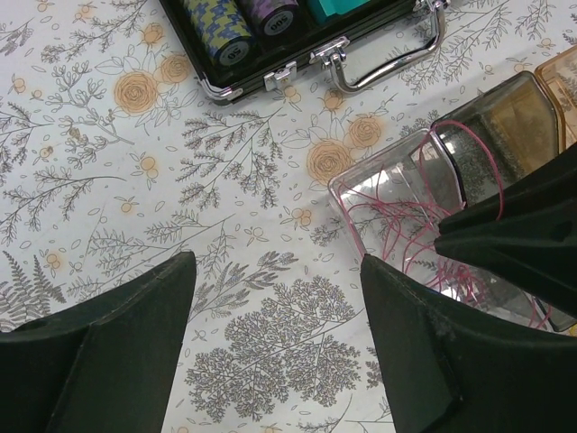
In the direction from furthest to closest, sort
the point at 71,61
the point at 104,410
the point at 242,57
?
the point at 71,61
the point at 242,57
the point at 104,410

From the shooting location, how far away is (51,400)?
0.06m

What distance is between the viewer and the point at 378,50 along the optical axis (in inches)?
12.16

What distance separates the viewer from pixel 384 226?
298mm

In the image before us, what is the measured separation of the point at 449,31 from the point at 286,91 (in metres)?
0.15

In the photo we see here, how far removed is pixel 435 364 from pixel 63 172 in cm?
33.1

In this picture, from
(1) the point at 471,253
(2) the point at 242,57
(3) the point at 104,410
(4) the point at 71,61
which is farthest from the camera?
(4) the point at 71,61

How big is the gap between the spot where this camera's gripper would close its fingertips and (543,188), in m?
0.12

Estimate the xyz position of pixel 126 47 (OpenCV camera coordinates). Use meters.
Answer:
(-0.139, -0.155, 0.315)

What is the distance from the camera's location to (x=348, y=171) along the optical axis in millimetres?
295

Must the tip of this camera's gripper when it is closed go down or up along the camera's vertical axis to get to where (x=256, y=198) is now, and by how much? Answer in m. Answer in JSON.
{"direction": "up", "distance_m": 0.037}

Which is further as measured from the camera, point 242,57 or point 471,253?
point 242,57

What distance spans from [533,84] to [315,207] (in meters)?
0.18

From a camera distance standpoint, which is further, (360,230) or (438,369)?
(360,230)

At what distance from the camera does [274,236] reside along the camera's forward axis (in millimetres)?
300

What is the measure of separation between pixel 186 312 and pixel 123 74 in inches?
10.39

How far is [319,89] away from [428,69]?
0.319 ft

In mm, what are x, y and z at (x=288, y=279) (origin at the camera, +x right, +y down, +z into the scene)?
(6, 50, 297)

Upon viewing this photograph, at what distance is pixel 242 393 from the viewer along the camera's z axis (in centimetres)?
29.2

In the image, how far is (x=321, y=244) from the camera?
0.30m

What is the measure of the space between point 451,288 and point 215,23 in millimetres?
280

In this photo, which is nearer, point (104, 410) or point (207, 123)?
point (104, 410)

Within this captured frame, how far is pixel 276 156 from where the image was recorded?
30.5 cm

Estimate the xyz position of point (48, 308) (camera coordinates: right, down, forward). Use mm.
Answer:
(-201, 77, 301)

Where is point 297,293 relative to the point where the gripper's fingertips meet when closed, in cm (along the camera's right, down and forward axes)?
(1.4, 4.4, 14.7)

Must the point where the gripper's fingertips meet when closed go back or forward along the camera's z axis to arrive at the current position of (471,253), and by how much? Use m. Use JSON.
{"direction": "forward", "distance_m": 0.030}

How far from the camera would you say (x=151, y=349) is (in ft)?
0.33
